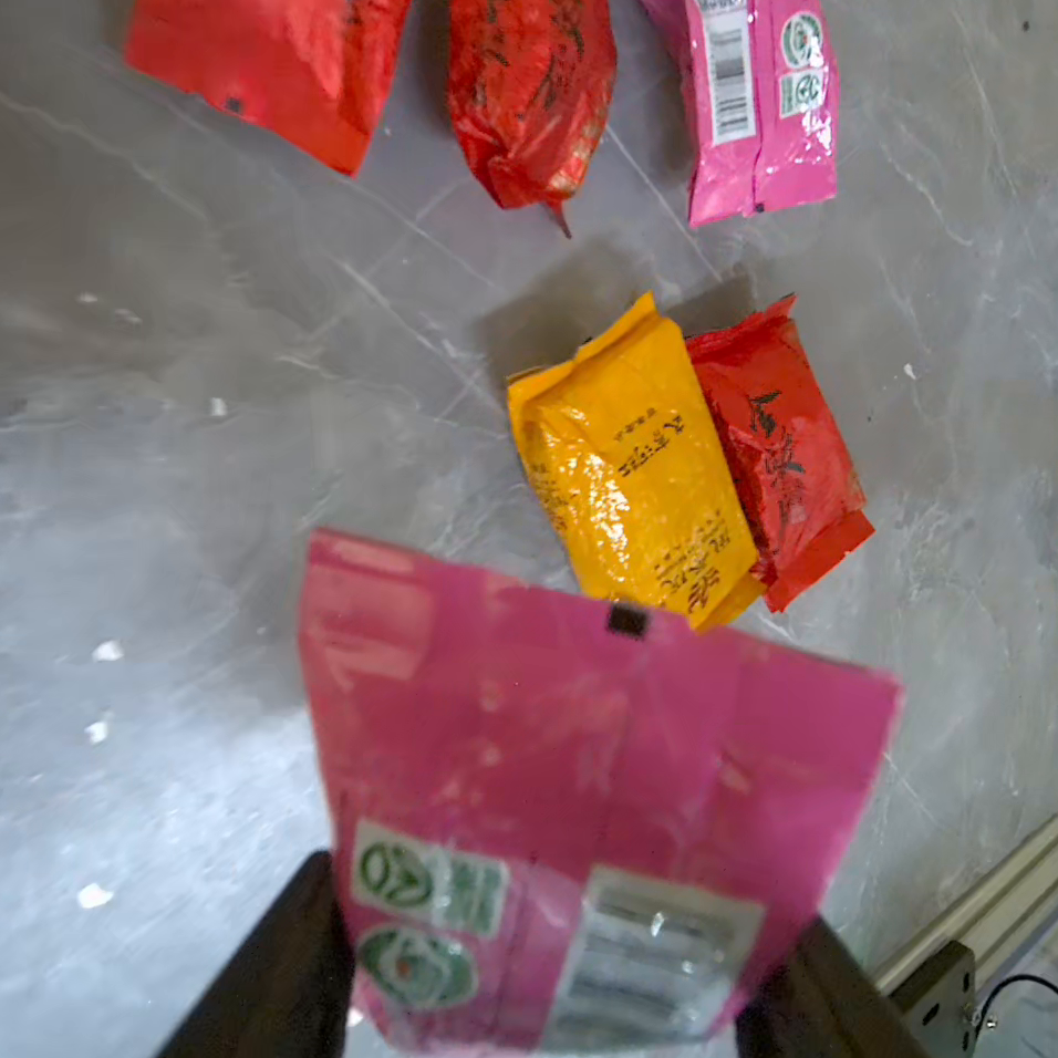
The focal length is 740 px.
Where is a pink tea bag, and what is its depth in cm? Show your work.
Pixel: (587, 786)
Endpoints: (322, 778), (821, 901)
Size in pixels = √((821 − 322)² + (901 − 778)²) = 514 px
Physical size ≈ 4.8 cm
Distance from the camera = focal length × physical size / size in pixels = 740 × 4.8 / 514 = 6.9 cm
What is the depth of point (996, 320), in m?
0.386
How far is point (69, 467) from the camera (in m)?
0.169
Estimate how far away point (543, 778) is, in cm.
6.7
